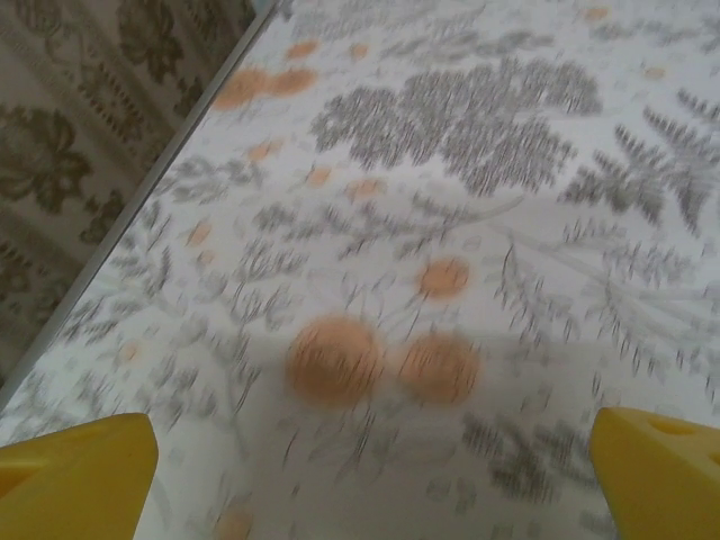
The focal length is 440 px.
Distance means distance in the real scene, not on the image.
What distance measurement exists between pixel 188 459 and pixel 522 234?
0.526ft

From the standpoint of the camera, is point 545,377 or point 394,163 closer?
point 545,377

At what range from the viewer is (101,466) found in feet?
0.253

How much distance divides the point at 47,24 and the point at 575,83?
12.67 inches

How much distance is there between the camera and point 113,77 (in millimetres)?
321

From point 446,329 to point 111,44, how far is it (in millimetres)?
323

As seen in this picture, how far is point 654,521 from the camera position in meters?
0.077

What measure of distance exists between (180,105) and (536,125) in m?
0.307

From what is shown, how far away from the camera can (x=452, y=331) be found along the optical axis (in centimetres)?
16.9

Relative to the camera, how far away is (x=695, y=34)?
0.232 metres

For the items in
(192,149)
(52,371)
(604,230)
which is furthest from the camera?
(192,149)

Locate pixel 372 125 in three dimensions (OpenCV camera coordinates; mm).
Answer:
(5, -82, 248)

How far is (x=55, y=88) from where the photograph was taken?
0.929 ft

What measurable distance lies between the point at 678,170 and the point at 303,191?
174 millimetres

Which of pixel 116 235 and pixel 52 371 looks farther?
pixel 116 235

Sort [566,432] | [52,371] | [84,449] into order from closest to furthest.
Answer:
[84,449]
[566,432]
[52,371]

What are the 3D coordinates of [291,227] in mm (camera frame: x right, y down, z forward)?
(-36, -21, 218)

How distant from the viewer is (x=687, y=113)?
204mm

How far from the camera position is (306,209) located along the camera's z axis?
0.223 meters

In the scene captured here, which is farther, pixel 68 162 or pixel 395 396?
pixel 68 162

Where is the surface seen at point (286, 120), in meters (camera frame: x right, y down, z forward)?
(-0.048, -0.092, 0.270)

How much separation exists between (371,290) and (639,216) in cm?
11.5

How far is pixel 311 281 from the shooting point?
19.7cm
